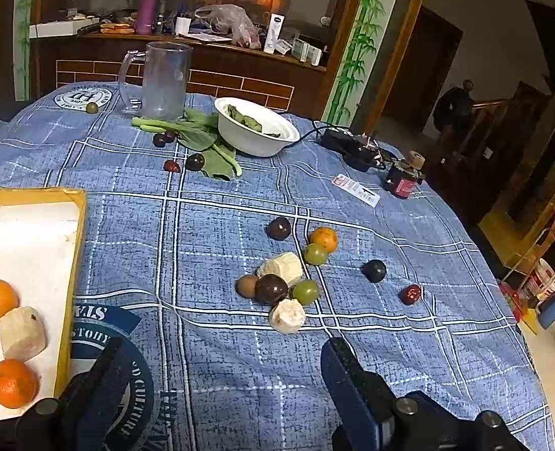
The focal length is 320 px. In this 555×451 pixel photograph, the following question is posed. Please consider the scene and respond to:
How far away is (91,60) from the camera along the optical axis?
0.947 m

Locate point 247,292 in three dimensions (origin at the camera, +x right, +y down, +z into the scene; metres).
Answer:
(-0.026, 0.060, 0.280)

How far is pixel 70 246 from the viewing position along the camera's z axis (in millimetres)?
262

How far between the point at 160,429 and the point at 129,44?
1.217 metres

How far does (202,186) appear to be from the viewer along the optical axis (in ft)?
1.269

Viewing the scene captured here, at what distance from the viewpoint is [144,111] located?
499mm

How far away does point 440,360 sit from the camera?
29.9cm

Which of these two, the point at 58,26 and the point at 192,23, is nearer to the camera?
the point at 58,26

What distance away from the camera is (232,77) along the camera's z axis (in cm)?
109.0

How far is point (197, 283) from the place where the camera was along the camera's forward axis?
279 mm

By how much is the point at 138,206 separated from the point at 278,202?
0.171 m

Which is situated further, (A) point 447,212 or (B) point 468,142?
(B) point 468,142

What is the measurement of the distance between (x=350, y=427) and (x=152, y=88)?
0.546 m

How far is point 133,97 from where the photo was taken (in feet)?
1.895

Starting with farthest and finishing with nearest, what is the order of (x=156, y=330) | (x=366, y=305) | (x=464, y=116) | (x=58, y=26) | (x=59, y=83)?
(x=464, y=116) > (x=59, y=83) > (x=58, y=26) > (x=366, y=305) > (x=156, y=330)

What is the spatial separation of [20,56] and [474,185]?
3.704 metres

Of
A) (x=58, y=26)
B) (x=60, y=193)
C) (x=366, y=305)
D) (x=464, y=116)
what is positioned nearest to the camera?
(x=60, y=193)

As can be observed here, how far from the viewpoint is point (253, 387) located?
21.0cm

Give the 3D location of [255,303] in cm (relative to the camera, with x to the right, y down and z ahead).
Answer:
(-2.0, 7.2, 28.6)

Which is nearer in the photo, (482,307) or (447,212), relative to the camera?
(482,307)

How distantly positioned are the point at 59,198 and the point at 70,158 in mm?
137

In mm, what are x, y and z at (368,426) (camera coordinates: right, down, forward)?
(27, 52, 69)

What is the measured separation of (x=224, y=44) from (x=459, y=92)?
9.306 feet
